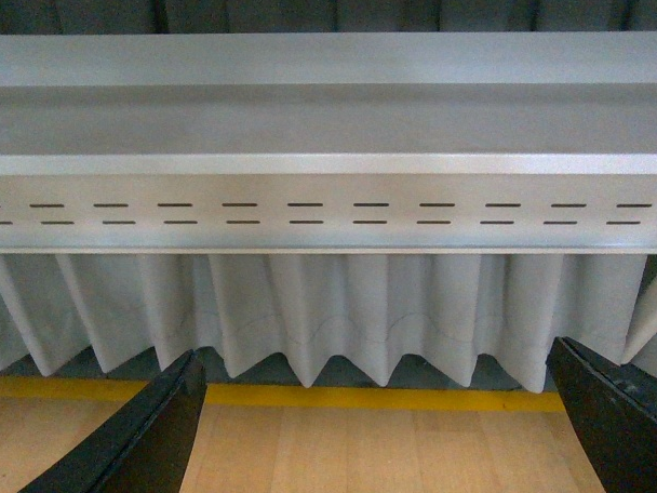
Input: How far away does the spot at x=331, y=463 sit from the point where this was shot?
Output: Close to 0.693 m.
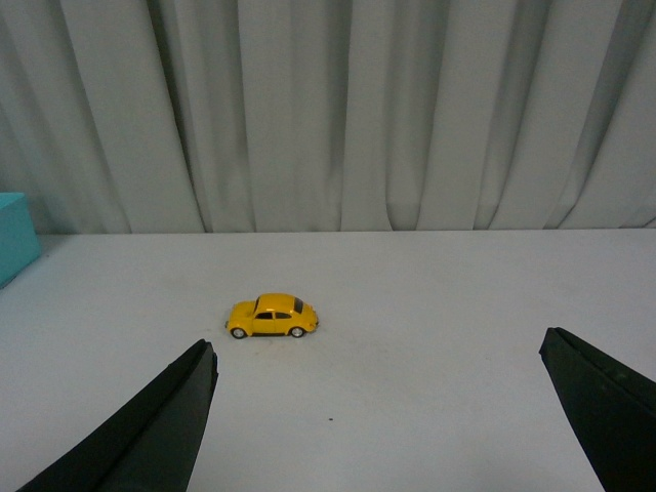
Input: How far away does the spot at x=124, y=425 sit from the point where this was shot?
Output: Close to 0.074 m.
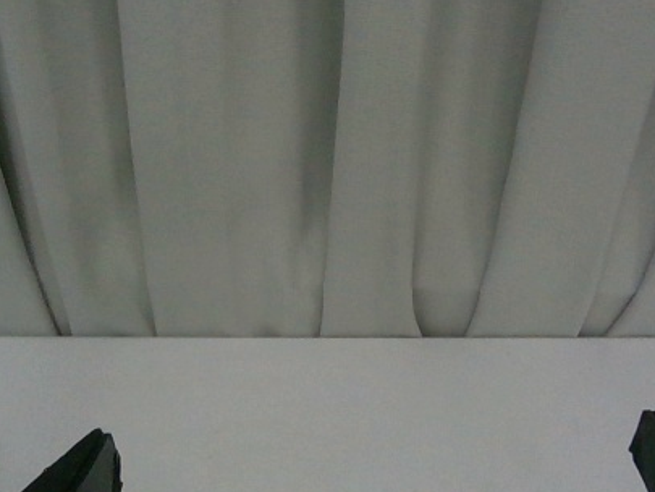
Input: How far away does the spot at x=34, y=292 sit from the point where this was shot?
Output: Close to 0.532 m.
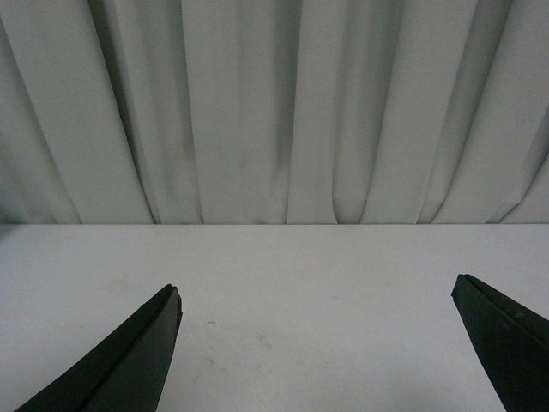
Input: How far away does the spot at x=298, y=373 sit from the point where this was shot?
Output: Close to 0.354 m.
